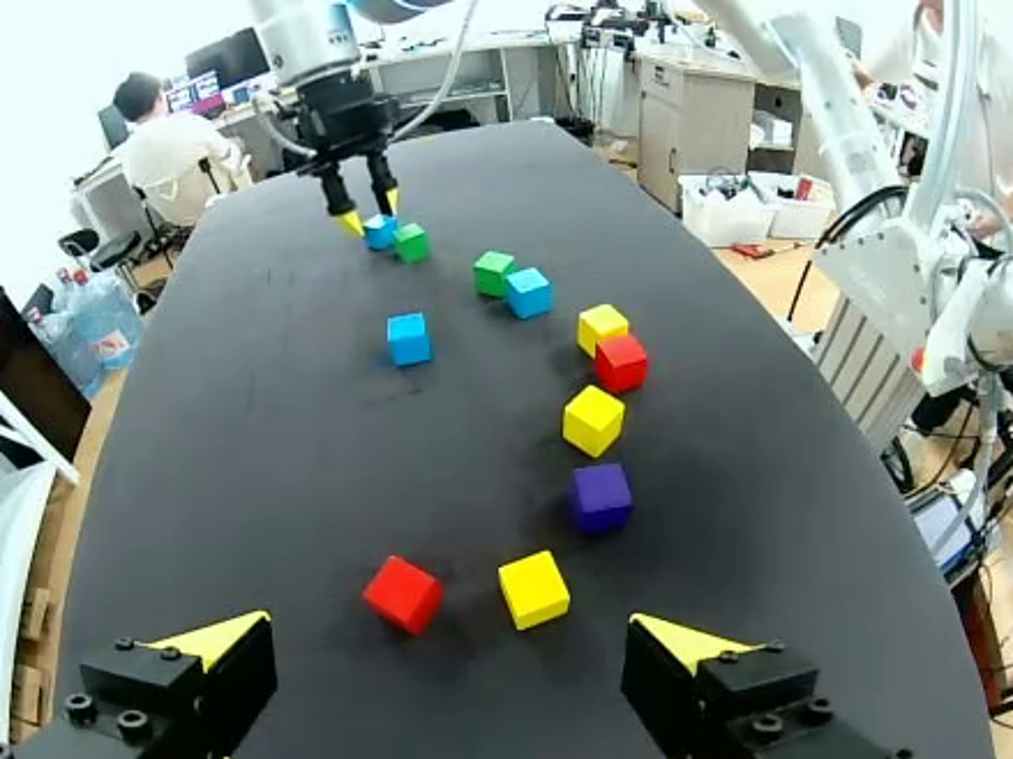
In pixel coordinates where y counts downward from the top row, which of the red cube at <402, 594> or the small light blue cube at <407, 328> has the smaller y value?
the small light blue cube

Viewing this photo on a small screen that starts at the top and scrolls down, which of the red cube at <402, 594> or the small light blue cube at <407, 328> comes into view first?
the small light blue cube

